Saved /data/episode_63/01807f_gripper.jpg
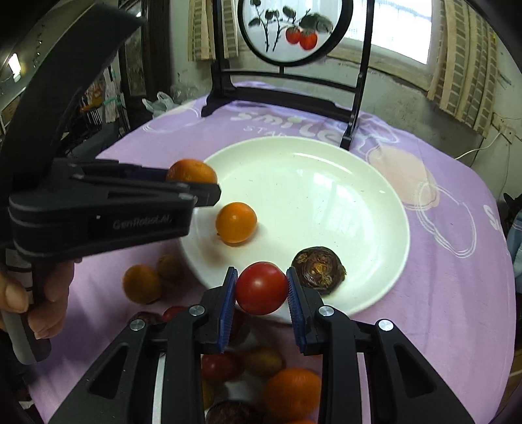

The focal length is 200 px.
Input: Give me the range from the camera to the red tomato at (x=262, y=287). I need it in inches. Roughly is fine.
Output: 4 in
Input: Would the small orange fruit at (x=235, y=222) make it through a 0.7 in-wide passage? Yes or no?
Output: No
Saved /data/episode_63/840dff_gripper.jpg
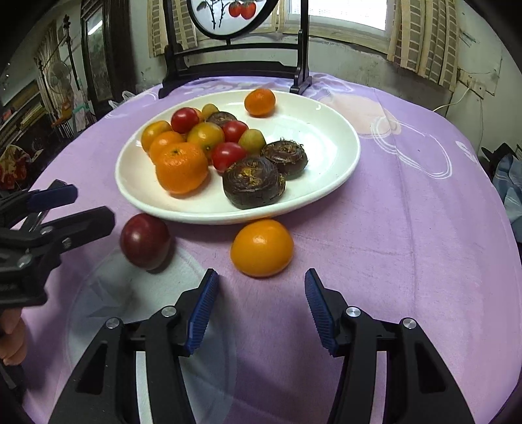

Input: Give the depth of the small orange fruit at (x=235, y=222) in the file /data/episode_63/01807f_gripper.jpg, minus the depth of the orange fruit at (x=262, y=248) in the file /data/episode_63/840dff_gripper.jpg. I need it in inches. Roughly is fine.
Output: 3 in
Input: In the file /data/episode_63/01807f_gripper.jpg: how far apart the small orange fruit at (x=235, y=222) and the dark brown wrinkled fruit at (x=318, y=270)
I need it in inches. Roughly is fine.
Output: 3 in
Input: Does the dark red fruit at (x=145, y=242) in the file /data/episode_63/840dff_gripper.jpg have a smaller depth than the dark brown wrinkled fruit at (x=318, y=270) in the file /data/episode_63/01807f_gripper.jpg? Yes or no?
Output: Yes
